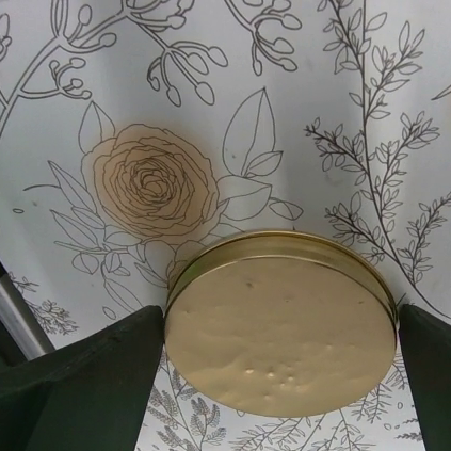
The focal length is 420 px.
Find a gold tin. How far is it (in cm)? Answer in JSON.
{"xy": [280, 319], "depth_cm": 13.9}
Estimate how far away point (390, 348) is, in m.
0.144
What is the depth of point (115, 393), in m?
0.106
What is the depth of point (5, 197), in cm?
13.0
